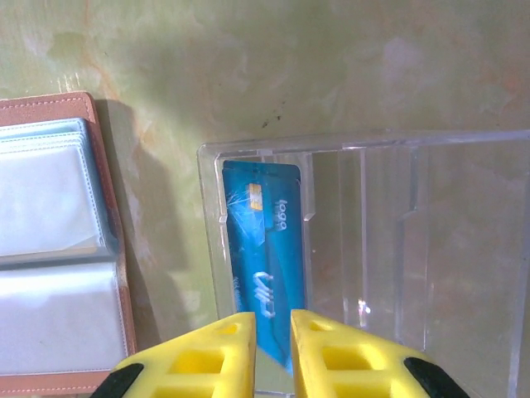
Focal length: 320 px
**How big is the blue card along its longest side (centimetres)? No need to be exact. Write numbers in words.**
nine centimetres

